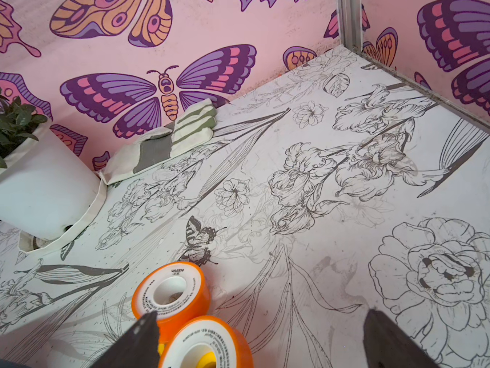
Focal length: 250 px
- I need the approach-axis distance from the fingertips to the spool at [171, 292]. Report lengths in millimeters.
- 126 mm
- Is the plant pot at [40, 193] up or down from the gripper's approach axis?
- down
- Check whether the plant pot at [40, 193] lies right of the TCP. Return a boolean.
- false
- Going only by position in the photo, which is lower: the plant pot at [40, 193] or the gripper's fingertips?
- the gripper's fingertips
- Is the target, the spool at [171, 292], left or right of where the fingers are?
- left
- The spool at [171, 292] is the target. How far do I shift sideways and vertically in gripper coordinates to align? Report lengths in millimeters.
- 98 mm to the left, then 124 mm down
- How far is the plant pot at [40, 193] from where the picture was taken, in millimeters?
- 369 mm
